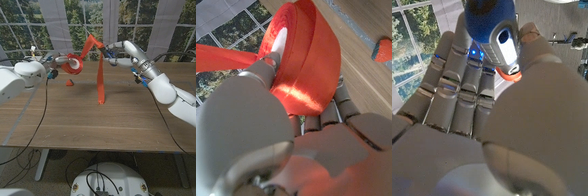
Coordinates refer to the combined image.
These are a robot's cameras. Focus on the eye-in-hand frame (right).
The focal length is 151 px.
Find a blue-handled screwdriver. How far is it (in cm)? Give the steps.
Position in the image: (493, 32)
Edge pixels: (467, 31), (517, 28)
Apparent span = √((517 − 467)² + (31 − 28)²) = 50 px
Real span ≈ 3.1 cm
Distance from the camera = focal length × real span ÷ apparent span = 151 × 3.1 ÷ 50 = 9.4 cm
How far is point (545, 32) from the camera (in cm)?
186.4
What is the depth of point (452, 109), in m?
0.11
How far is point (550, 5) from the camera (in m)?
1.69
